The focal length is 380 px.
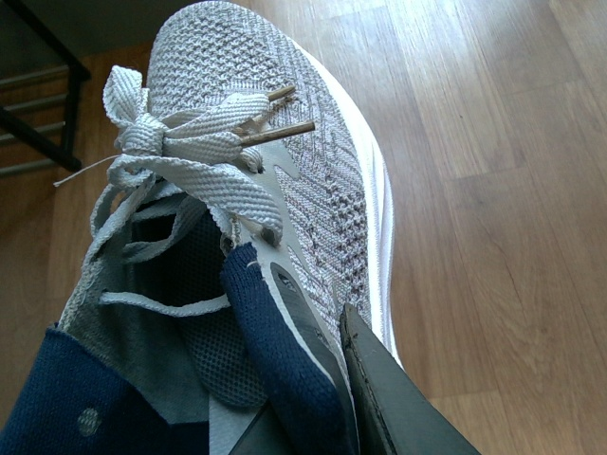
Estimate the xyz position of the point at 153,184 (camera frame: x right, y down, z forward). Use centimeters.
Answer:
(-4.5, -1.4, 11.2)

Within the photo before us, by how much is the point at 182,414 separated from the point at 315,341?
2.85 inches

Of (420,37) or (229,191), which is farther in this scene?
(420,37)

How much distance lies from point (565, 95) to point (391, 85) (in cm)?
25.2

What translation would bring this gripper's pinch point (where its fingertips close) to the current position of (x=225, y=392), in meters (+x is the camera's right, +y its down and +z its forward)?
(-0.033, 0.029, 0.019)

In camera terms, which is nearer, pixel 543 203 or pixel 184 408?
pixel 184 408

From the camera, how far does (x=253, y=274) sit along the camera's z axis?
0.244 ft

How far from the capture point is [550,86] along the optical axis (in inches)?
21.87

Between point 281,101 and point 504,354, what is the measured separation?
45.2cm

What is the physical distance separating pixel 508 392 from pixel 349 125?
439mm

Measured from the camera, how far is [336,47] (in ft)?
2.06

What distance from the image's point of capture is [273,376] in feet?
0.21

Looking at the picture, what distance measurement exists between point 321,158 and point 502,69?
0.58 metres

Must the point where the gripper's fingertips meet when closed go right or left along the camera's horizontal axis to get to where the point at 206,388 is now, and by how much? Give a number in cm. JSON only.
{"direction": "left", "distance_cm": 4.0}

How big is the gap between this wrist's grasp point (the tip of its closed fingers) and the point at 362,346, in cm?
2.4

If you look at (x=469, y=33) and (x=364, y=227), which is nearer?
(x=364, y=227)

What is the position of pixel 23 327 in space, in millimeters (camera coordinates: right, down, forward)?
(-527, 179, 703)

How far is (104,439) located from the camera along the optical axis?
0.10m

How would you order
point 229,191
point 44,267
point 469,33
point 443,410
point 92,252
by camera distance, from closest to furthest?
point 229,191 → point 92,252 → point 443,410 → point 469,33 → point 44,267

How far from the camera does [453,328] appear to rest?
18.74 inches

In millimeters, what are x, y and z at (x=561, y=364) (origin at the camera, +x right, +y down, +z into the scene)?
(307, 158, 447)

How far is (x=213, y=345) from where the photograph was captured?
0.12m

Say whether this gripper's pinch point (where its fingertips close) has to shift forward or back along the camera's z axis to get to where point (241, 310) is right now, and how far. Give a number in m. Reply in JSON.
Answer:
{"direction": "back", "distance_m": 0.029}

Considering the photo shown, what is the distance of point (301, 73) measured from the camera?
0.15 metres

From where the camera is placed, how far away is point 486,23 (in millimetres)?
608

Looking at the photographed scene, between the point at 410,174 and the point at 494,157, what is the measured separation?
0.398 feet

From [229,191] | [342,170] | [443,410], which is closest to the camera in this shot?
[229,191]
